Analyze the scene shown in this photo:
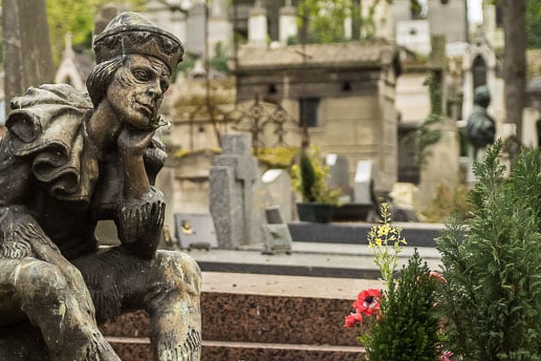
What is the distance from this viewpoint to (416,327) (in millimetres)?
3533

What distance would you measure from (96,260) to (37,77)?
735 centimetres

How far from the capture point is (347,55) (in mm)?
22520

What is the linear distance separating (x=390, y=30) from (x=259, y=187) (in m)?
31.9

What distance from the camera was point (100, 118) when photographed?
4001mm

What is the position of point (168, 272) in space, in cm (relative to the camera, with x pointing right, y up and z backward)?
(-43, -38, -407)

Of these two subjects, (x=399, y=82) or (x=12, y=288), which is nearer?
(x=12, y=288)

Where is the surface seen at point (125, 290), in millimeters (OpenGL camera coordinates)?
(-611, -460, -4089)

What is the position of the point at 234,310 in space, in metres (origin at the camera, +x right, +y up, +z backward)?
(-0.24, -0.86, -6.47)

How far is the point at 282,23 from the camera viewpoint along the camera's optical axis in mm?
47431

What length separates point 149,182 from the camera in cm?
420

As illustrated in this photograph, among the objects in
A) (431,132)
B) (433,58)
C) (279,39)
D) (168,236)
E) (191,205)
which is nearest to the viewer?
(168,236)

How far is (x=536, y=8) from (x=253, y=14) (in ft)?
55.6

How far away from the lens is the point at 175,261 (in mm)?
4128

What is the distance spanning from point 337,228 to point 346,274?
4.07m

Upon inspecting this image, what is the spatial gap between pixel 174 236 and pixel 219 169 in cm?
96

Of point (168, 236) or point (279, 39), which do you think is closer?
point (168, 236)

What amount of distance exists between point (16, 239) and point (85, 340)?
21.9 inches

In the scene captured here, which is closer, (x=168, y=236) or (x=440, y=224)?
(x=168, y=236)

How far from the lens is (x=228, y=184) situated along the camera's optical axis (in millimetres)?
11010

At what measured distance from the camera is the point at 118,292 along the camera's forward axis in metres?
4.09

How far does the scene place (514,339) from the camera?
3.42 meters

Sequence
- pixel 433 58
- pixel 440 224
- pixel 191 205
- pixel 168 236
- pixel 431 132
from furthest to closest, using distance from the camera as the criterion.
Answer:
1. pixel 433 58
2. pixel 431 132
3. pixel 191 205
4. pixel 440 224
5. pixel 168 236
